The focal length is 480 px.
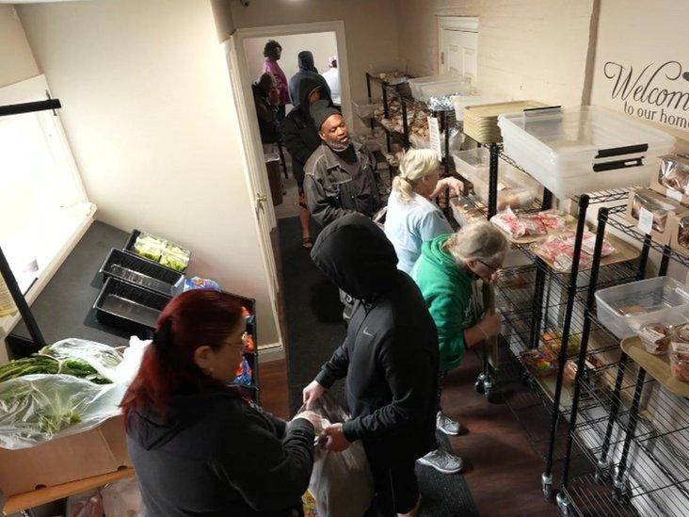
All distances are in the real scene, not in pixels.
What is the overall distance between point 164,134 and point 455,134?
1.77 metres

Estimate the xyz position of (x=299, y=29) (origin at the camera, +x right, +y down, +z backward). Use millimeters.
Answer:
(-455, -2388, -5052)

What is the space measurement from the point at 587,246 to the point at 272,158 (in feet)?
14.3

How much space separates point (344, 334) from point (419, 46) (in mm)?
2867

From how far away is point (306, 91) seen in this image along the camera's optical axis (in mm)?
4518

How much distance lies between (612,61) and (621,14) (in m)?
0.18

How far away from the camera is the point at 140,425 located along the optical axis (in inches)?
46.5

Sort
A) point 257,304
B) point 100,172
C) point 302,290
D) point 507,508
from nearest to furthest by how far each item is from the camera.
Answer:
point 507,508 → point 100,172 → point 257,304 → point 302,290

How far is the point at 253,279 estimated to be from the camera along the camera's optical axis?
121 inches

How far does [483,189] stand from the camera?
2640 mm

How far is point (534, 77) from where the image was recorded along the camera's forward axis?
2.50 meters

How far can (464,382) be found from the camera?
306 centimetres

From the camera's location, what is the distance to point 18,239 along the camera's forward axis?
2.36 metres

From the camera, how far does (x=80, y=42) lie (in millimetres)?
2401

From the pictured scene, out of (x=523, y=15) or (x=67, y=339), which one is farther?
(x=523, y=15)

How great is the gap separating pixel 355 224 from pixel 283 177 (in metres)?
5.92

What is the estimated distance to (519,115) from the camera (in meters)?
2.11

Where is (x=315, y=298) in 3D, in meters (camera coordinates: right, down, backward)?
(-0.24, 0.34, -4.17)

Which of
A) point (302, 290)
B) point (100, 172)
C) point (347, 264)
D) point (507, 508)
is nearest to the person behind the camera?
point (347, 264)

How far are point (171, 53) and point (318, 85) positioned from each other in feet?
7.33

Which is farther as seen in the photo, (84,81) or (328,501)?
(84,81)

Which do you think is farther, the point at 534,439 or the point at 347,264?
the point at 534,439

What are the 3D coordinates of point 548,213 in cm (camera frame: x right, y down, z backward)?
(100, -22, -227)
